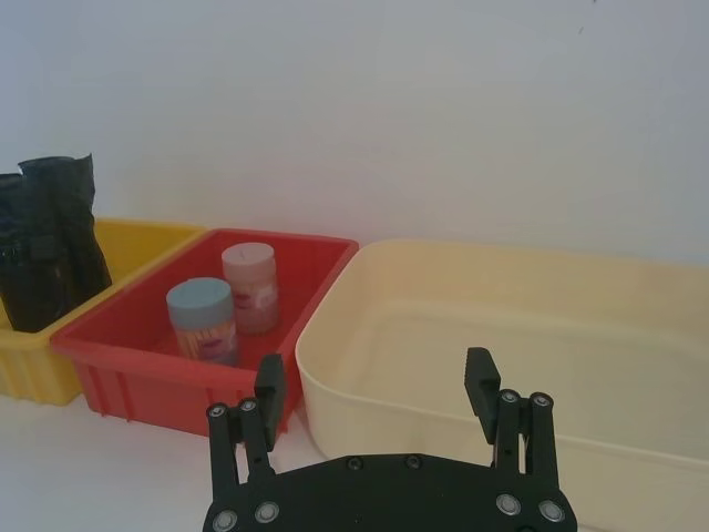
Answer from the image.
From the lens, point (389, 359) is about 0.39 m away.
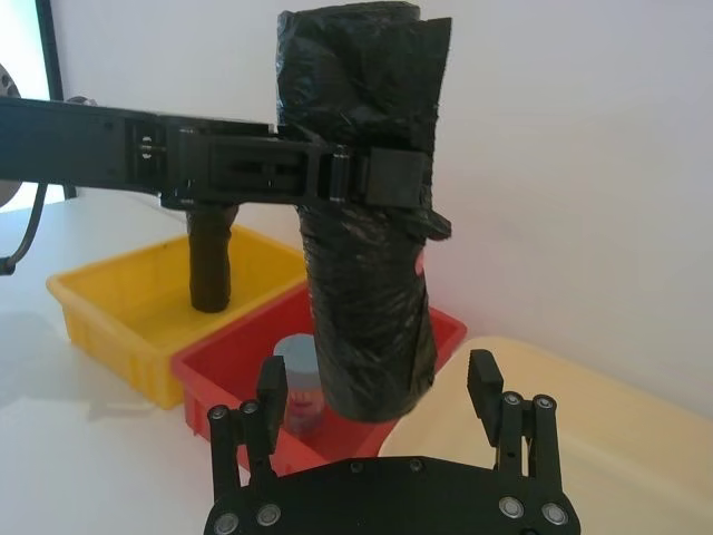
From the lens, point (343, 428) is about 0.39 m away.
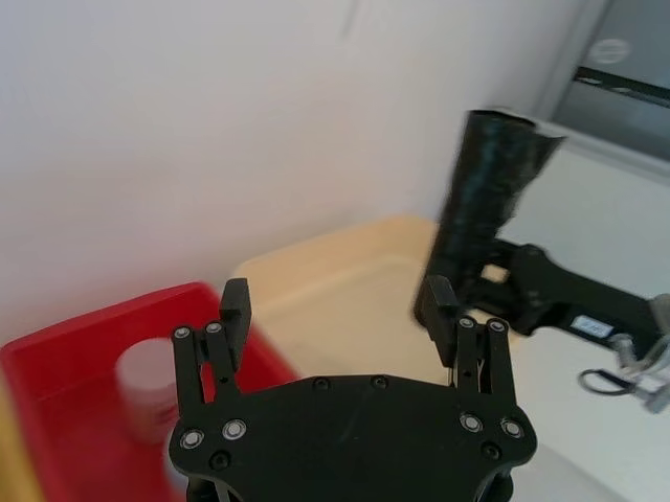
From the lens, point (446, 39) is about 0.63 m away.
